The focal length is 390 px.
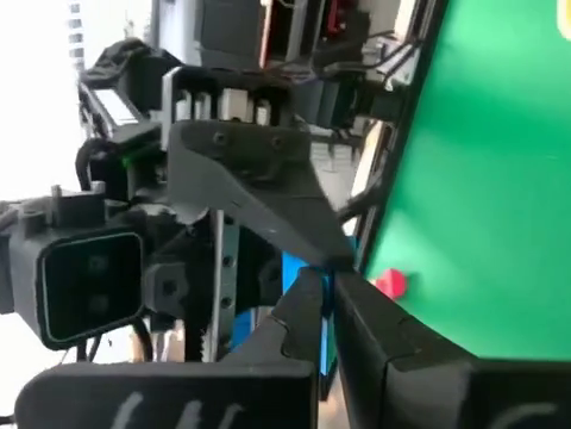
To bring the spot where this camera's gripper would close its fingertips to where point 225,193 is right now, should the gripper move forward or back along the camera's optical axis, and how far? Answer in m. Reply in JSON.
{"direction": "forward", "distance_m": 0.033}

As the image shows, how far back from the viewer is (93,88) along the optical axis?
1.348ft

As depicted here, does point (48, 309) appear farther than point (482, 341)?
No

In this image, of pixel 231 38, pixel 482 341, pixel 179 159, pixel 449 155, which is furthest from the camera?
pixel 231 38

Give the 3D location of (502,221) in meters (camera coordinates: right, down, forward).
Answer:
(0.196, 0.006, 0.348)

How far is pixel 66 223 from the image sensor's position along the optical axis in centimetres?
16.8

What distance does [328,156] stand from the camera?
2659 mm

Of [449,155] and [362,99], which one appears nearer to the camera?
[449,155]

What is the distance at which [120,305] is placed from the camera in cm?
17.7

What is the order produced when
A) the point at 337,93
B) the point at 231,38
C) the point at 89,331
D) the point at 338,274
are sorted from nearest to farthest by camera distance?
the point at 338,274 → the point at 89,331 → the point at 337,93 → the point at 231,38

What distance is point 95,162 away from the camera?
0.812 ft

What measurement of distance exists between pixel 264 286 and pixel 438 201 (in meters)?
0.333

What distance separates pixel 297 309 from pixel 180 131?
9.2 centimetres

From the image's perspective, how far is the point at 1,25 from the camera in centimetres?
270.3

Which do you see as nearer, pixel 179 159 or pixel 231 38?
pixel 179 159

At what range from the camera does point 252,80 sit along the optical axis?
167mm

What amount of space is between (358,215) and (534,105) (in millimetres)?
318

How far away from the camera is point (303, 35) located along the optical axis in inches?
139.59

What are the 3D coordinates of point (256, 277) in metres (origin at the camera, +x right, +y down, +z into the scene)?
(-0.014, 0.030, 0.186)

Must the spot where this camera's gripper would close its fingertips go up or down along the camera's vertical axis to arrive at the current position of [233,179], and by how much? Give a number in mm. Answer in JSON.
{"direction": "up", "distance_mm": 32}

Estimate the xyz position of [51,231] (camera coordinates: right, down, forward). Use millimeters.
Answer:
(-101, 7, 164)

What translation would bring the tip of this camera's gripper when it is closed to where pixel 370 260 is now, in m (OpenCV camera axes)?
(0.132, 0.057, 0.536)

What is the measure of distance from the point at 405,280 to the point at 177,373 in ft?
1.696

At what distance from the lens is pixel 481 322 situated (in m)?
0.361

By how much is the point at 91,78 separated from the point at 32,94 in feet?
10.600

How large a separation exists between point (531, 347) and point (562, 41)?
24.0 cm

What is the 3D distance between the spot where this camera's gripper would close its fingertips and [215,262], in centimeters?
8.0
